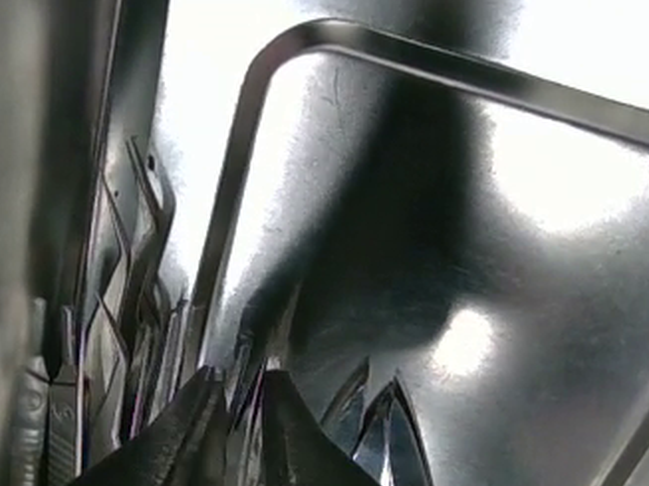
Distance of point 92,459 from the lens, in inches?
Somewhere near 6.4in.

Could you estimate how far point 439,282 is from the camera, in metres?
Approximately 0.146m.

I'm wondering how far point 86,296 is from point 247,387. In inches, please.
~1.5in

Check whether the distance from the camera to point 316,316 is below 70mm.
no

